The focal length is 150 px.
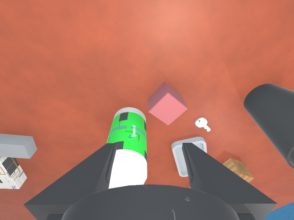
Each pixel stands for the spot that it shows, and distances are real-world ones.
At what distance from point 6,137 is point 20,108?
0.256ft

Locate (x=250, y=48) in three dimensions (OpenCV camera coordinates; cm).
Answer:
(14.8, -8.7, 20.8)

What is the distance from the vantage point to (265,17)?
0.614 feet

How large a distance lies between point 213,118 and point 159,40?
17.5cm

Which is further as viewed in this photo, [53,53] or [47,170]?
[47,170]

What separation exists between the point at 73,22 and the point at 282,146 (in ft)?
0.983

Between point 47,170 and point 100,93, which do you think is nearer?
point 100,93

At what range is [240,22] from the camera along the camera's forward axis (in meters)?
0.190

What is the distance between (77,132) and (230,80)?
292 millimetres

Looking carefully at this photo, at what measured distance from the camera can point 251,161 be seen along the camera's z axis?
35.0 centimetres

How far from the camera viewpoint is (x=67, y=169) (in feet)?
1.153

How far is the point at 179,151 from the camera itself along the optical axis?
320 mm

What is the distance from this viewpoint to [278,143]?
180mm

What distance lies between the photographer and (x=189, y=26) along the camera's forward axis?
19.1 cm

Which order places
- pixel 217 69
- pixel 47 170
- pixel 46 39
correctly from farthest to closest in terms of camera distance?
pixel 47 170
pixel 217 69
pixel 46 39

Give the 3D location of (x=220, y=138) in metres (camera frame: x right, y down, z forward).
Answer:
(0.155, 0.061, 0.305)

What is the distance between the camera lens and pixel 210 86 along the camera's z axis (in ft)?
0.784

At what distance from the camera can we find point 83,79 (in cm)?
22.8

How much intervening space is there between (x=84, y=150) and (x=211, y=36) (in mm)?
314

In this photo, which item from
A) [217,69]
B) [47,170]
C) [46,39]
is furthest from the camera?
[47,170]

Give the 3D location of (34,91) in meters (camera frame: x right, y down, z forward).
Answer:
(-0.183, -0.029, 0.238)

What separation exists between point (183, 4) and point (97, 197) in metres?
0.213

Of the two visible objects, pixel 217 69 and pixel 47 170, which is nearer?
pixel 217 69
